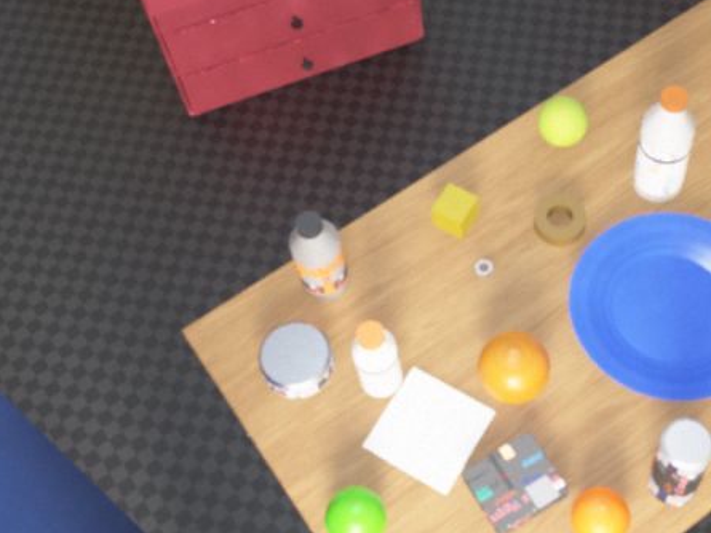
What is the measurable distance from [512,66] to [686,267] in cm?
137.9

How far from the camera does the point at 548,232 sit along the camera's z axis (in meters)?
1.40

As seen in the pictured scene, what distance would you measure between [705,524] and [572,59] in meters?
1.10

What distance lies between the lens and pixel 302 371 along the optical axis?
1.33 metres

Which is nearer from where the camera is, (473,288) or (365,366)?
(365,366)

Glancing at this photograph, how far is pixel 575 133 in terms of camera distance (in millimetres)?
1432

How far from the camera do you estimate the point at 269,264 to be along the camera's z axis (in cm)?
249.6

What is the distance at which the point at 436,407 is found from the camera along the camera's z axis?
132.7 cm

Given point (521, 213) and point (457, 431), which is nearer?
point (457, 431)

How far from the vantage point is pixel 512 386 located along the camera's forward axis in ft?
4.15

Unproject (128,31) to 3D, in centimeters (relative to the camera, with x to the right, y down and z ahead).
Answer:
(-55.4, -57.7, 284.4)

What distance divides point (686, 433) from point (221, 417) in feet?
4.42

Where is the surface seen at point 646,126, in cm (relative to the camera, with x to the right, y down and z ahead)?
(33.7, -16.1, 131.7)

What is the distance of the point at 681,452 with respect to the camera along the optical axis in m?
1.14

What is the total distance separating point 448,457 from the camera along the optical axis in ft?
4.26

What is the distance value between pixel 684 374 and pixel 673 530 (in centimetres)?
17.7

